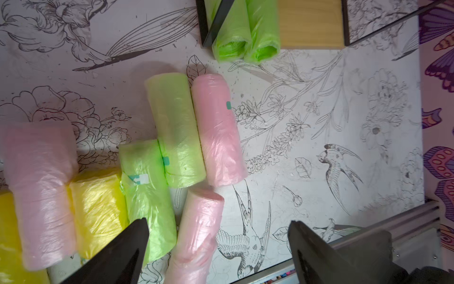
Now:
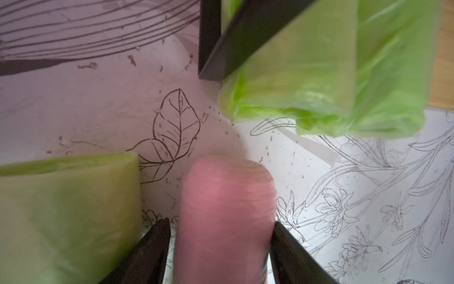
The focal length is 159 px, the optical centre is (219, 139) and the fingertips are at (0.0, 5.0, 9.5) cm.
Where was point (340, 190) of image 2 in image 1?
[278, 95]
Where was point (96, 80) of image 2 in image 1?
[162, 55]
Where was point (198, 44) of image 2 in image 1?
[199, 34]
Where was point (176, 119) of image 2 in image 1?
[195, 68]
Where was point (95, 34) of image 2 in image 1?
[159, 37]
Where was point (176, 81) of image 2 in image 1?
[192, 51]
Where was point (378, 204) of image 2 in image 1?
[301, 101]
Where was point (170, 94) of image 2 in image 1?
[191, 57]
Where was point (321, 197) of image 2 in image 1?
[269, 99]
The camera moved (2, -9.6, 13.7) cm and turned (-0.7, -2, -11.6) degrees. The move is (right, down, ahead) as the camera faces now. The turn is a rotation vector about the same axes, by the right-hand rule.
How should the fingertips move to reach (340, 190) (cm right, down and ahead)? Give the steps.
In image 1: (278, 95)
Lens distortion: small, but non-square pixels can throw off triangulation
Estimated depth ≈ 14.0 cm
Right of the camera ≈ 10.7 cm
Down from the camera ≈ 4.2 cm
From the fingertips = (right, down, depth) − fingertips = (10.7, 4.2, 14.0) − (0.0, 5.0, 9.5) = (10.7, -0.8, 4.5) cm
Between the fingers? no
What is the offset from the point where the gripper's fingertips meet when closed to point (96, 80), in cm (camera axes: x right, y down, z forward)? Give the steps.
In image 1: (162, 55)
Lens distortion: small
Without the rotation = (162, 55) rotated by (0.7, 2, 11.6) degrees = (186, 44)
Disparity in x = 186 − 96 = 90 px
Pixels from centre = 186 − 219 = -33 px
Depth = (focal length × move right − pixels from centre × move ahead) / disparity = (159 × 2 − (-33) × 13.7) / 90 = (318 − (-452.1)) / 90 = 770.1 / 90 = 8.6 cm
Right of the camera ≈ -6.6 cm
Down from the camera ≈ -3.0 cm
From the fingertips = (right, down, depth) − fingertips = (-6.6, -3.0, 8.6) − (0.0, 5.0, 9.5) = (-6.6, -8.0, -0.9) cm
Between the fingers? no
